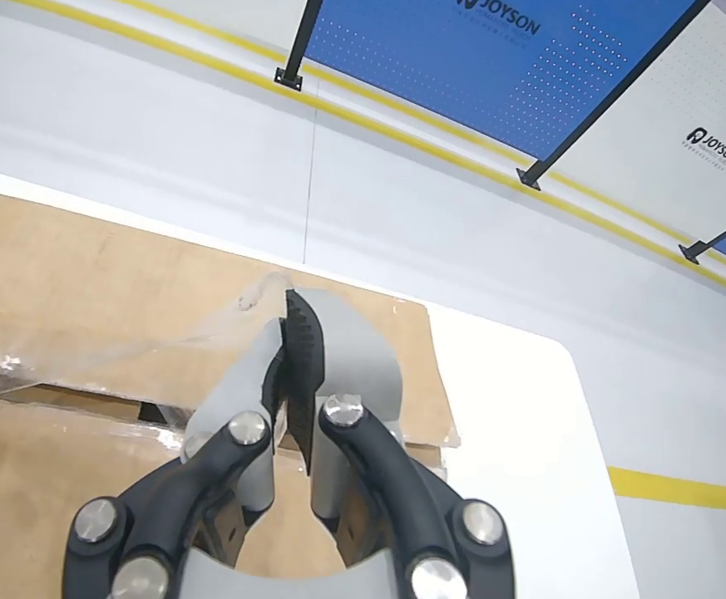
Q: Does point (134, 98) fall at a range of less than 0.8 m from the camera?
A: Nope.
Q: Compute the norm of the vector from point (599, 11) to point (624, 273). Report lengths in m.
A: Approximately 1.25 m.
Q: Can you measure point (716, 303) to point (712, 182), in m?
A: Approximately 0.72 m.
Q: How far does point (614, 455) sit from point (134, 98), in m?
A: Approximately 2.09 m.
